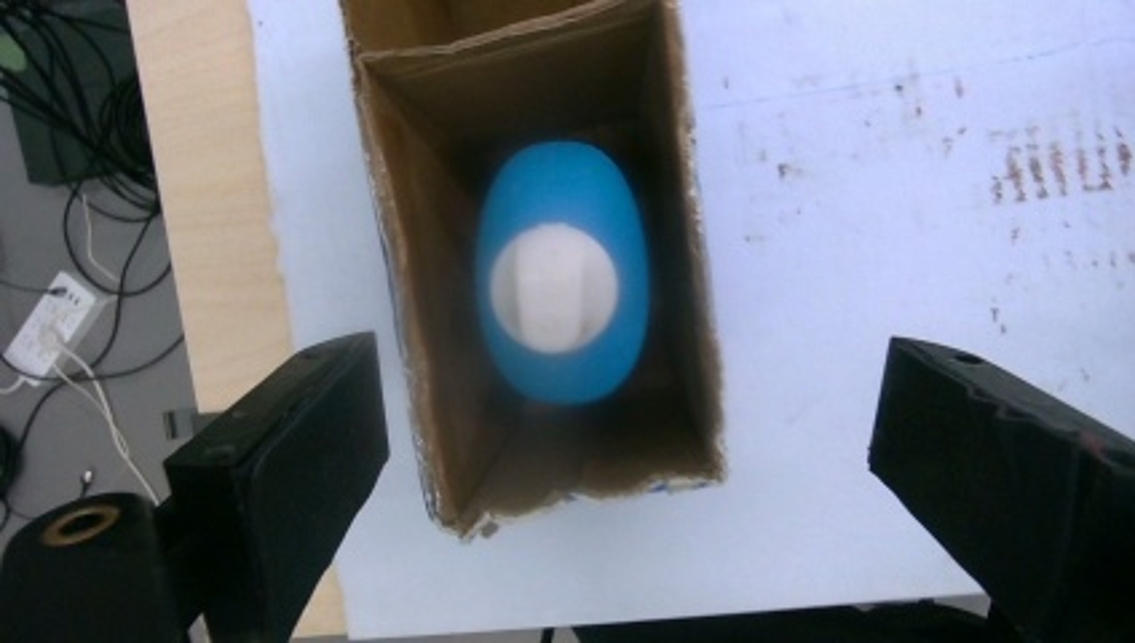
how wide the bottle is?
4.9 cm

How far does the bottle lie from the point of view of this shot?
14.1 cm

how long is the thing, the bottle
8.0 cm

